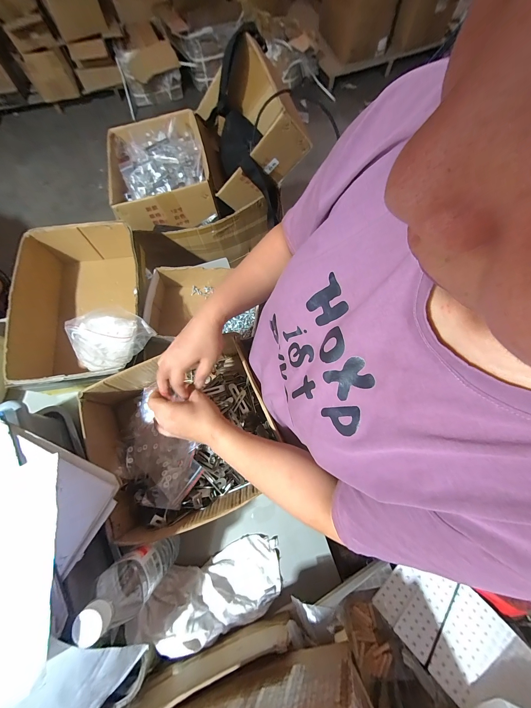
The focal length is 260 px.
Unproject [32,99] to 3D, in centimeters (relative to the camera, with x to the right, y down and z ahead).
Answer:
(-154.6, -169.1, 169.4)

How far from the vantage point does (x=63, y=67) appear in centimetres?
156.4

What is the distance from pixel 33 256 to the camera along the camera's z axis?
549 millimetres

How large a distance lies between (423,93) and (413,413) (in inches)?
9.17

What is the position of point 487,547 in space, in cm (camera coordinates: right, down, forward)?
(14.7, 12.8, 16.9)

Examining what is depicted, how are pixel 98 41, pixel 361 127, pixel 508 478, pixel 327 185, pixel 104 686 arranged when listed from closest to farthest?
pixel 508 478
pixel 361 127
pixel 327 185
pixel 104 686
pixel 98 41

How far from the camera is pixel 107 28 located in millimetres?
1614

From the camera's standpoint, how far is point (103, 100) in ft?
6.18

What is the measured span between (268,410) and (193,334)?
17.9cm

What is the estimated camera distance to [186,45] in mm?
1809

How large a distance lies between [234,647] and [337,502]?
299 mm

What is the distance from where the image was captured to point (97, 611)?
274mm

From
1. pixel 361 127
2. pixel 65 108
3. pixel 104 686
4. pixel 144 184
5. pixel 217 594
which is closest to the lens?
pixel 361 127

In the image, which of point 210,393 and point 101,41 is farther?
point 101,41

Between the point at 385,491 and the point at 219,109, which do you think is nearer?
the point at 385,491

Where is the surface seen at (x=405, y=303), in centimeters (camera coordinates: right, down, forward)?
(11.0, -4.0, 20.0)

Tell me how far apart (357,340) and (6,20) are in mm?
2557

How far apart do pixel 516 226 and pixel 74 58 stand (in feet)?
8.70

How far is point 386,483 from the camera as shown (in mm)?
223

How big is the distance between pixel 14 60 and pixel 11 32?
0.16 meters

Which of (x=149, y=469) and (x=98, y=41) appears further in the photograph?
(x=98, y=41)

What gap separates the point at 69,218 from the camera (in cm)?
168.1

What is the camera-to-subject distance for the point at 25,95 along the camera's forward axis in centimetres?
167.2
